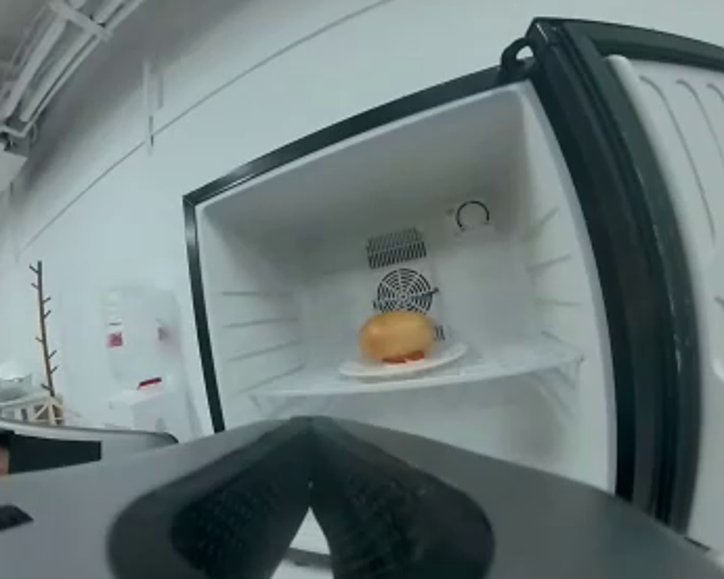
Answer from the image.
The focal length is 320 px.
From the camera, how far is the bun near [397, 336]?
=> Approximately 0.368 m.
Am I right that the spot at [250, 376] is closer to the camera than the spot at [59, 212], or not?
=> Yes.
I want to know how far the spot at [177, 143] is from the camera.
=> Approximately 1.254 m.
How far does the spot at [210, 447] lie from the point of view of this shot?
=> Approximately 0.088 m.
Roughly how far is the bun near [397, 336] from the spot at [307, 401] in the actual scene?
=> Approximately 0.209 m.
Which has more distance from the camera: the spot at [469, 311] or the spot at [580, 38]?
=> The spot at [469, 311].
How far away does the spot at [307, 401] sit from the point where this was shot?
=> Approximately 0.483 m.
